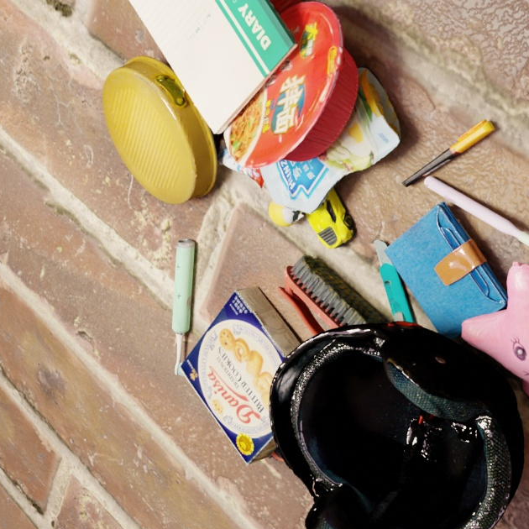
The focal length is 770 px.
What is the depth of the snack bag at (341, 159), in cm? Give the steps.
Edge pixels: (386, 91), (277, 204)
True size ≈ 18.1 cm
Size in the image = √((386 − 277)² + (204 − 91)²) = 157 px
Distance = focal length × true size / size in the image = 770 × 18.1 / 157 = 88.8 cm
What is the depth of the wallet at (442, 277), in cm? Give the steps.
Edge pixels: (426, 213), (493, 313)
True size ≈ 13.2 cm
Size in the image = √((493 − 426)² + (313 − 213)²) = 120 px
Distance = focal length × true size / size in the image = 770 × 13.2 / 120 = 84.7 cm
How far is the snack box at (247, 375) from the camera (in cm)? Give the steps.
Edge pixels: (199, 339), (275, 448)
True size ≈ 18.3 cm
Size in the image = √((275 − 199)² + (448 − 339)²) = 133 px
Distance = focal length × true size / size in the image = 770 × 18.3 / 133 = 105.9 cm
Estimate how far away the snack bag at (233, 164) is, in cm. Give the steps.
Edge pixels: (218, 144), (264, 183)
True size ≈ 7.8 cm
Size in the image = √((264 − 218)² + (183 − 144)²) = 60 px
Distance = focal length × true size / size in the image = 770 × 7.8 / 60 = 100.1 cm
